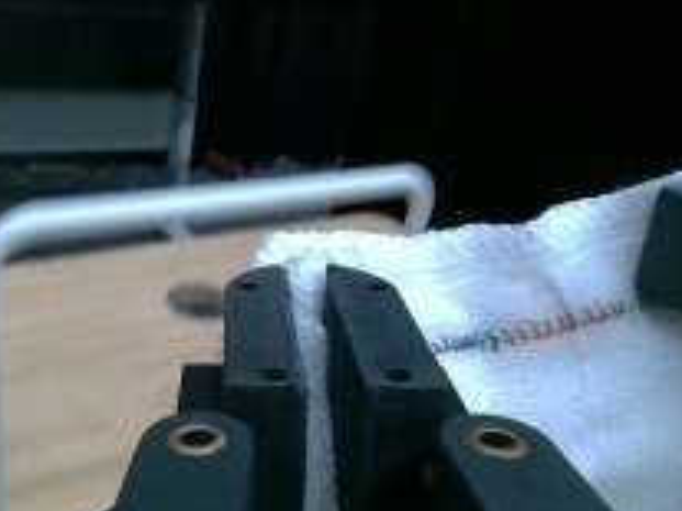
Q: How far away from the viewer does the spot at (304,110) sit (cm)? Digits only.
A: 253
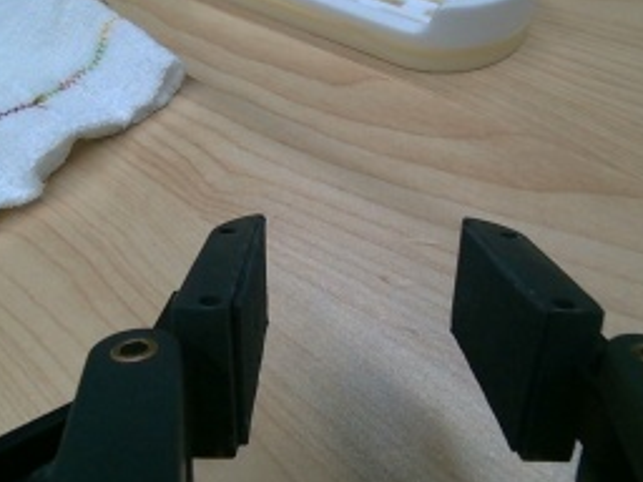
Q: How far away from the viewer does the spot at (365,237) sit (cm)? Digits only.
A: 16
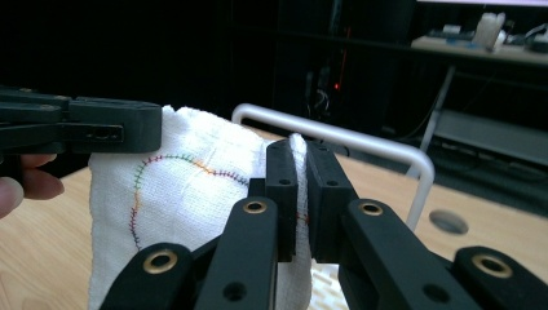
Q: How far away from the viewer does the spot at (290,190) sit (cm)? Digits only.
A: 8
